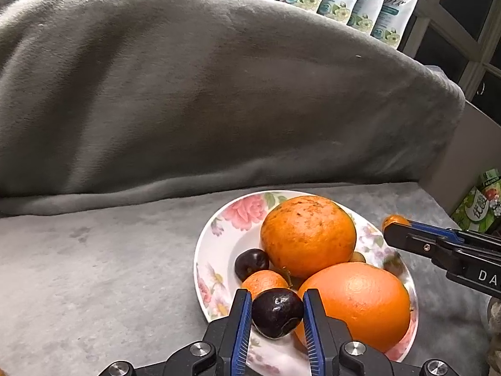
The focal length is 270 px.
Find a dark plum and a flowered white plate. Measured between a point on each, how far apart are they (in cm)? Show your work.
Dark plum: pixel (276, 309), depth ≈ 11.7 cm
Flowered white plate: pixel (232, 231), depth ≈ 21.2 cm
Difference in the image plane ≈ 4.8 cm
Depth difference = 21.2 - 11.7 = 9.5 cm
Straight-line distance = √(difference in the image plane² + depth difference²) = √(4.8² + 9.5²) = 10.6 cm
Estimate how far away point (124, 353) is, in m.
0.139
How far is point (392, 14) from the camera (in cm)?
36.6
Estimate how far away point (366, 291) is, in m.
0.147
